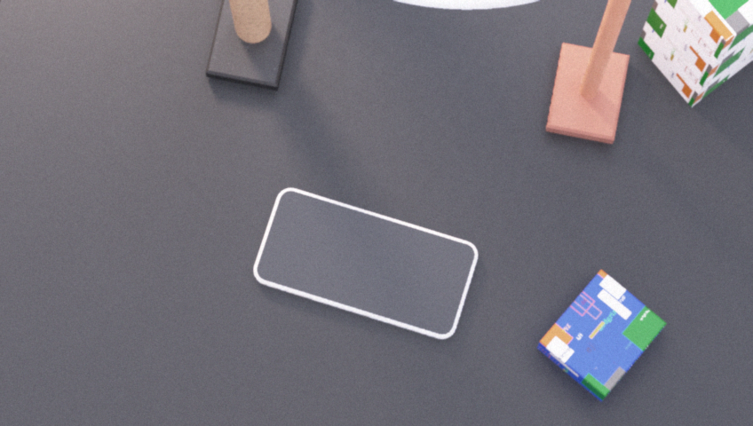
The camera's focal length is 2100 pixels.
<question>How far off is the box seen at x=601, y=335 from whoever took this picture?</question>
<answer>Approx. 1.54 metres</answer>
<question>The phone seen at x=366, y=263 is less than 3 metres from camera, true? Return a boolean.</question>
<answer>True</answer>
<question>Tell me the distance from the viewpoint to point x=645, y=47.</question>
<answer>Approx. 1.61 metres</answer>
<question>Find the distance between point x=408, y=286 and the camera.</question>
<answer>Approx. 1.57 metres</answer>
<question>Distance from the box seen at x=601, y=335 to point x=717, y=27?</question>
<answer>Approx. 0.25 metres</answer>
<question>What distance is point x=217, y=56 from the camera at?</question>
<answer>Approx. 1.60 metres</answer>
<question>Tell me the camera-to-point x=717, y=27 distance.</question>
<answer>Approx. 1.45 metres</answer>
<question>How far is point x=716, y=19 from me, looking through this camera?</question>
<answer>Approx. 1.45 metres</answer>
